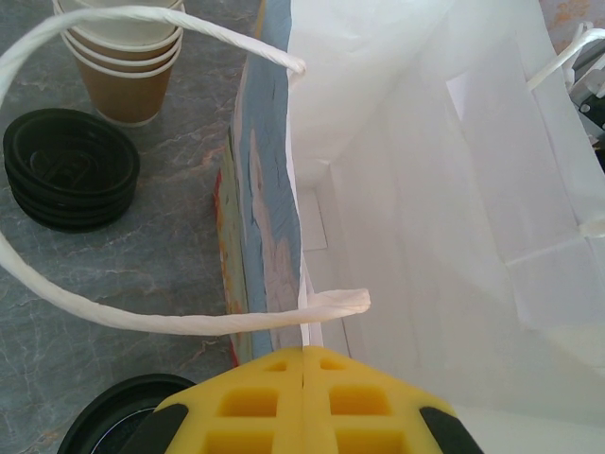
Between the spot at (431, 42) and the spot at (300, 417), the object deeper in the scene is the spot at (431, 42).
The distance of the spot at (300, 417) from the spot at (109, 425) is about 16.9 centimetres.
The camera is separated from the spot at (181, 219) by 35.3 centimetres.
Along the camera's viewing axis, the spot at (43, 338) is 28.4 centimetres out.
